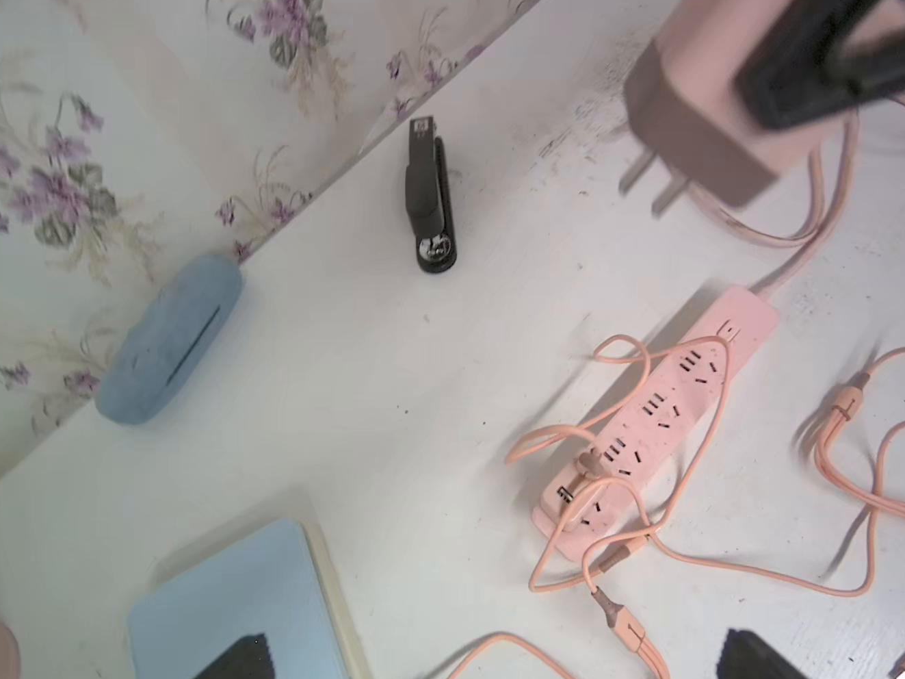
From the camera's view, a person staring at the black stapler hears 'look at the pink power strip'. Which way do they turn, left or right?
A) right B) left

A

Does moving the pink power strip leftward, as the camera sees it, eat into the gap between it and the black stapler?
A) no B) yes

B

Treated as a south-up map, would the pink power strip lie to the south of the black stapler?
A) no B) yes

A

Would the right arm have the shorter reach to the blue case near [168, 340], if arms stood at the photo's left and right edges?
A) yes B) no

B

